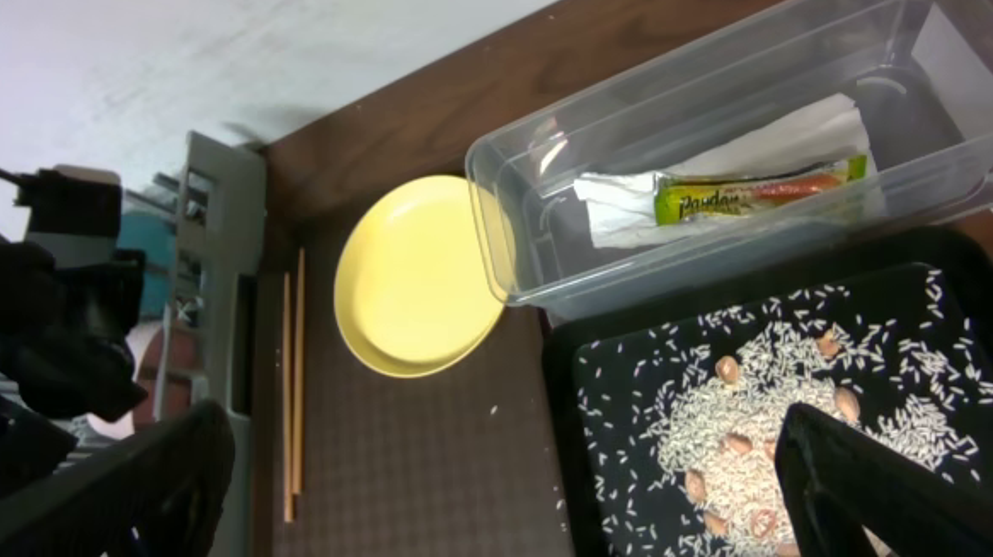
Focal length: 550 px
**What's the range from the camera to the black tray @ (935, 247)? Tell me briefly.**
Close to 0.337 meters.

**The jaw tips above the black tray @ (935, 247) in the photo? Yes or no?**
No.

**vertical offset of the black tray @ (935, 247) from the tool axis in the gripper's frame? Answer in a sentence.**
It's 0.069 meters down in the gripper's frame.

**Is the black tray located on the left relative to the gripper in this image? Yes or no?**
No

